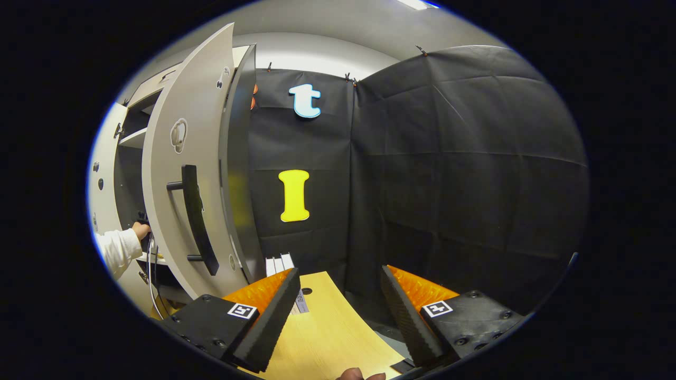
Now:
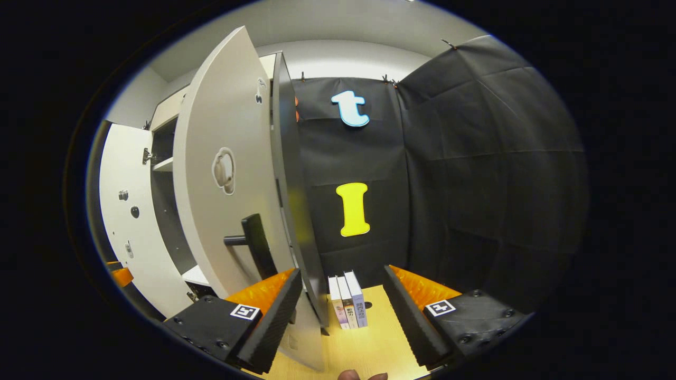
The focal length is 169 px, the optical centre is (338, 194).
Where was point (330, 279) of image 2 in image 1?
[268, 262]
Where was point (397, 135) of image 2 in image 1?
[345, 129]
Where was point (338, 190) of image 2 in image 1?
[280, 175]
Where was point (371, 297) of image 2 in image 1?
[311, 284]
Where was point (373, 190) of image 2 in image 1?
[314, 178]
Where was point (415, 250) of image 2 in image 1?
[353, 239]
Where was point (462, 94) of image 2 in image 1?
[414, 97]
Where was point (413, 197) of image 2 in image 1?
[353, 189]
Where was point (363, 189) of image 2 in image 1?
[304, 176]
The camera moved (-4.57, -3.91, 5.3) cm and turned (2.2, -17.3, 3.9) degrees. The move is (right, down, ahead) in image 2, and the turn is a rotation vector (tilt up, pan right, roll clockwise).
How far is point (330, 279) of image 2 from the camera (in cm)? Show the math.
Same point in image 1: (268, 262)
Lens distortion: too large to triangulate
Depth by eye ≈ 58.5 cm
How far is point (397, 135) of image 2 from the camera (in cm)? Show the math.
Same point in image 1: (345, 129)
Lens distortion: too large to triangulate
Depth by eye ≈ 101.3 cm
